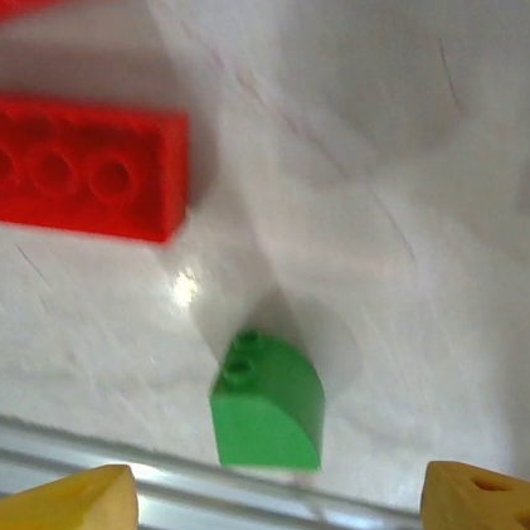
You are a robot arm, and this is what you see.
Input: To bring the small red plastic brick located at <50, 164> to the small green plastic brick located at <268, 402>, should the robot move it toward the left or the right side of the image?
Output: Right
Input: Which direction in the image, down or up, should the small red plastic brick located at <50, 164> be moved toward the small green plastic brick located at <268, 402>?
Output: Down
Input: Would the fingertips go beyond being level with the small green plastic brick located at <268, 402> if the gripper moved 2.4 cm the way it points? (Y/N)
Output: N
